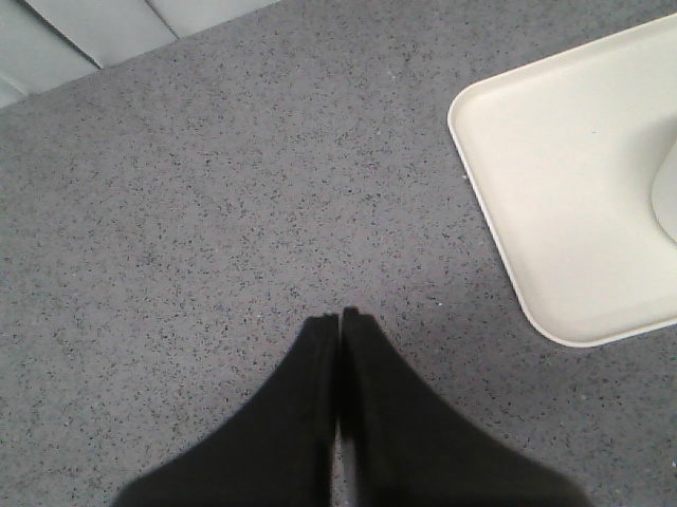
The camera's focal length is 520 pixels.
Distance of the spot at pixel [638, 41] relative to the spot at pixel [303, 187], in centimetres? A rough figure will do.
Just about 29 centimetres.
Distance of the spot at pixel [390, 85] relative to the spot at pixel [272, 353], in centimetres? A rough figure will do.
Just about 25 centimetres.
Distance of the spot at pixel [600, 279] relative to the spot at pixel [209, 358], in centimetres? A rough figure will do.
Just about 29 centimetres.
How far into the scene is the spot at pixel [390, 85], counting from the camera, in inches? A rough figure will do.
About 18 inches.
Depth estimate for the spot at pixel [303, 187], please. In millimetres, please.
About 440 millimetres.
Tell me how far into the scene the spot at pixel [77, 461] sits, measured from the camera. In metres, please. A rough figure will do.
That's 0.39 metres.
